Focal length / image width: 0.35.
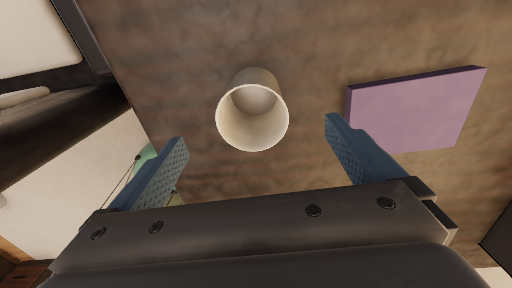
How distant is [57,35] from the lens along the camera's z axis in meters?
0.49

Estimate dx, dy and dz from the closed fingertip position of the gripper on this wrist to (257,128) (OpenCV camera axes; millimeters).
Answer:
(5, -22, 202)

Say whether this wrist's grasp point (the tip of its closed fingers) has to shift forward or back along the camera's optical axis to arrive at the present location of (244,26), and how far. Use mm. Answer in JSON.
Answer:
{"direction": "forward", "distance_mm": 171}

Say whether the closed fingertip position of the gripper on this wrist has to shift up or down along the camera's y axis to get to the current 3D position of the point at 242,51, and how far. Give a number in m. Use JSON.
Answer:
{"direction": "up", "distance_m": 0.159}

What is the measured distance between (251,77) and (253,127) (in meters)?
0.10

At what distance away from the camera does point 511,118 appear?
15.74 inches

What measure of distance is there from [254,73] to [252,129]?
0.319 feet

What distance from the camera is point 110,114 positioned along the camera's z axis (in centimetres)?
48.6

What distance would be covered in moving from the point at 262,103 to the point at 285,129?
0.13 metres

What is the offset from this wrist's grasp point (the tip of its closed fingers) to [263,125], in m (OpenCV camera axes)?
(0.017, -0.028, 0.206)

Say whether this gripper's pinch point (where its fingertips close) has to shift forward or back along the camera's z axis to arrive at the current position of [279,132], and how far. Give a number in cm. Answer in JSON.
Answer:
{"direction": "forward", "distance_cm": 14.0}

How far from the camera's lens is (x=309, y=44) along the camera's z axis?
335mm

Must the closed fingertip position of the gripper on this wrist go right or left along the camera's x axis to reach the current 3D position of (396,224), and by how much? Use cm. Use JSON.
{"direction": "right", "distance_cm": 3.9}

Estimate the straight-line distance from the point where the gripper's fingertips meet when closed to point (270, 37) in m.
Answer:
0.25

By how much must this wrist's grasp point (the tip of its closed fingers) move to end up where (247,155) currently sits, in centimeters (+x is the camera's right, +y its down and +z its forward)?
(-1.8, 3.4, 31.0)

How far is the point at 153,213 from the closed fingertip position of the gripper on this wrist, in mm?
96

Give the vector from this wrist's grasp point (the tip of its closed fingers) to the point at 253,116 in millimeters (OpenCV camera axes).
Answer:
(-3, -51, 250)

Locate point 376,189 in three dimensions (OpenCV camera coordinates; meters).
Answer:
(0.038, 0.014, 0.060)

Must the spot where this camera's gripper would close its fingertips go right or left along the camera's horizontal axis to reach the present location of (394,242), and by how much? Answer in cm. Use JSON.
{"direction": "right", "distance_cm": 3.7}

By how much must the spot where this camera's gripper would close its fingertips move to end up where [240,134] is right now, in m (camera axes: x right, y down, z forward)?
(-0.024, -0.010, 0.173)
